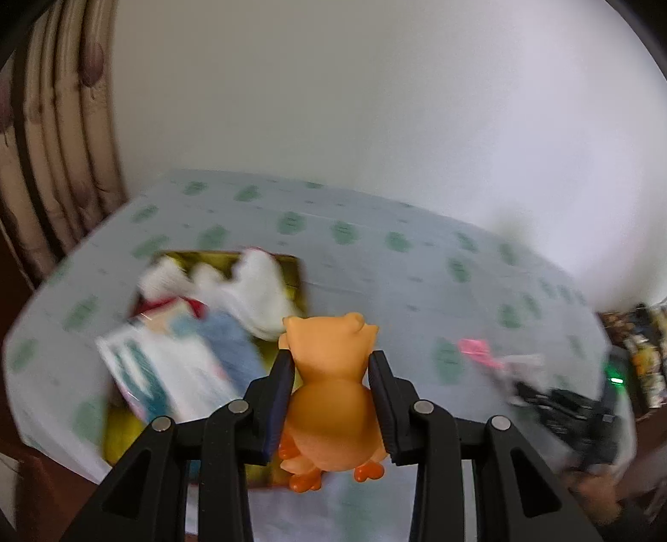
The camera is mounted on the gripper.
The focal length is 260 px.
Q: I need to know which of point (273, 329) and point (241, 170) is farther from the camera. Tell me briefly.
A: Point (241, 170) is the more distant one.
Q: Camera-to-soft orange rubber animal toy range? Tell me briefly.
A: Around 95 millimeters.
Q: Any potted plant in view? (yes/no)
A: No.
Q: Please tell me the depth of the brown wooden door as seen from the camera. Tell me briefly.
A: There isn't a brown wooden door in this view.
